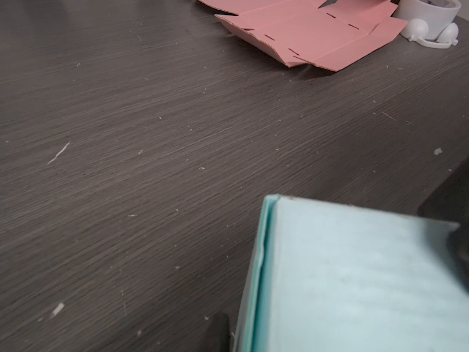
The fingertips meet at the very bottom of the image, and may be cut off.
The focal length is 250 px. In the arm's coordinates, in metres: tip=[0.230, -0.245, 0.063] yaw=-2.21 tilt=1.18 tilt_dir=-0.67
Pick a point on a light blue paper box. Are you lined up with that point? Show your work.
Light blue paper box: pixel (358, 311)
Spot straight below the gripper: (248, 329)
Error right in the picture ≈ 0.021 m
Error up in the picture ≈ -0.006 m, ignoring height (the point only appears above the landing spot because of the viewpoint)
Picture right, in the arm's axes = (cos(yaw), sin(yaw)) = (cos(-2.21), sin(-2.21)) = (-0.597, -0.803)
Picture up, in the arm's axes = (-sin(yaw), cos(yaw)) = (0.803, -0.597)
Move = error right × picture right + error up × picture up = 0.021 × (-0.597, -0.803) + (-0.006) × (0.803, -0.597) = (-0.017, -0.013) m
Target = tip + move = (0.230, -0.245) + (-0.017, -0.013) = (0.213, -0.258) m
Distance to move = √((-0.017)² + (-0.013)²) = 0.021 m
Lined up (within 0.02 m)? 0.021 ≥ 0.02, so no
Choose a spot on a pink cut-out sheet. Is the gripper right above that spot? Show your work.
Pink cut-out sheet: pixel (303, 33)
Spot straight below the gripper: (248, 329)
Error right in the picture ≈ 0.082 m
Error up in the picture ≈ 0.367 m
Picture right, in the arm's axes = (cos(yaw), sin(yaw)) = (cos(-2.21), sin(-2.21)) = (-0.597, -0.803)
Picture up, in the arm's axes = (-sin(yaw), cos(yaw)) = (0.803, -0.597)
Move = error right × picture right + error up × picture up = 0.082 × (-0.597, -0.803) + 0.367 × (0.803, -0.597) = (0.246, -0.285) m
Target = tip + move = (0.230, -0.245) + (0.246, -0.285) = (0.476, -0.530) m
Distance to move = √(0.246² + (-0.285)²) = 0.376 m
Lined up (within 0.02 m)? 0.376 ≥ 0.02, so no
